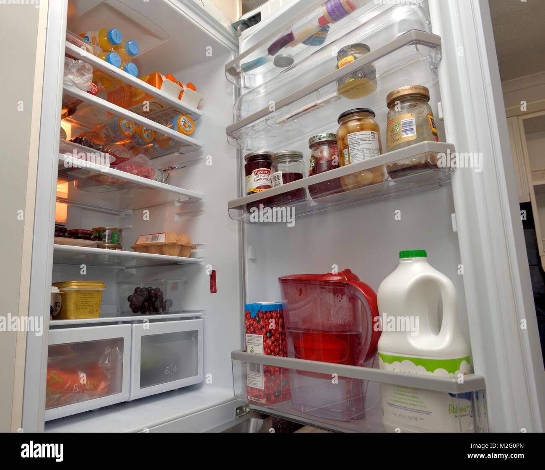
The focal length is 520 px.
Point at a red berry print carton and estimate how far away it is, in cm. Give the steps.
Location: (269, 344)
Endpoints: (263, 302), (268, 403)
Size in pixels = √((268 − 263)² + (403 − 302)²) = 101 px
True size ≈ 18.5 cm
Depth = focal length × true size ÷ size in pixels = 520 × 18.5 ÷ 101 = 95.2 cm
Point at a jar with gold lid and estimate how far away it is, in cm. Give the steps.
Location: (410, 129)
Endpoints: (410, 85), (410, 173)
Size in pixels = 173 − 85 = 88 px
True size ≈ 13.8 cm
Depth = focal length × true size ÷ size in pixels = 520 × 13.8 ÷ 88 = 81.5 cm
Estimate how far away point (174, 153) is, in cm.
128.8
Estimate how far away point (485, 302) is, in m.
0.744
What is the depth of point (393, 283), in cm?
79.0
